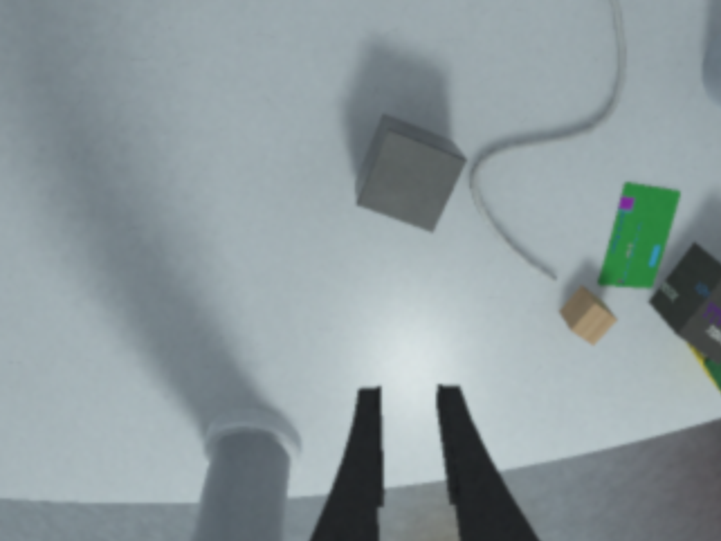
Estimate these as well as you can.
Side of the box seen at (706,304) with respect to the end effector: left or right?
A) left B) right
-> B) right
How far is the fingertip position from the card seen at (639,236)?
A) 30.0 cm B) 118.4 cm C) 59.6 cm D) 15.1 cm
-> A) 30.0 cm
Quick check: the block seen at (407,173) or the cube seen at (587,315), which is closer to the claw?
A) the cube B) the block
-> B) the block
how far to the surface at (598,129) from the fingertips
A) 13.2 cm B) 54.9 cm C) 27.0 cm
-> C) 27.0 cm
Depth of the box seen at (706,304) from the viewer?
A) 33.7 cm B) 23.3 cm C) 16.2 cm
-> A) 33.7 cm
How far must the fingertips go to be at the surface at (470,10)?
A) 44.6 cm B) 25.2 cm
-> B) 25.2 cm
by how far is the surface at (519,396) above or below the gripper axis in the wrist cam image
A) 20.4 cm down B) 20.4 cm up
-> A) 20.4 cm down
